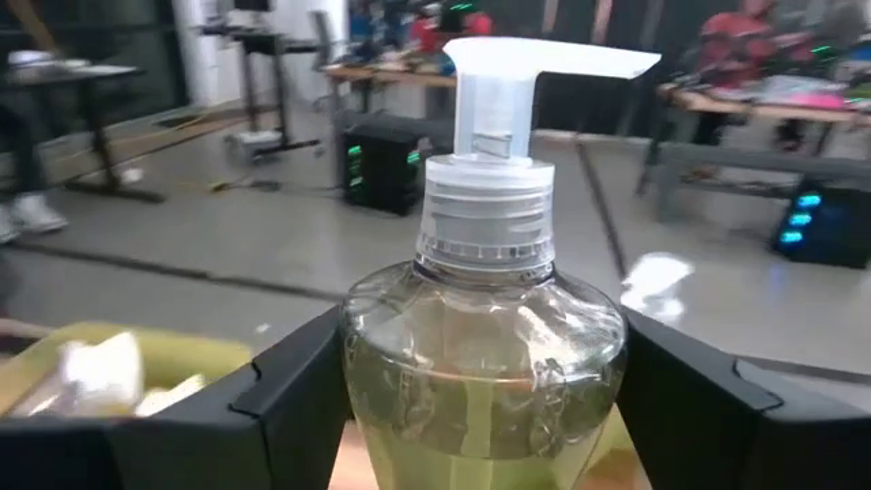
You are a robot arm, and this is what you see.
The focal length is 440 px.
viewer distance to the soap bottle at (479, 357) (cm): 8
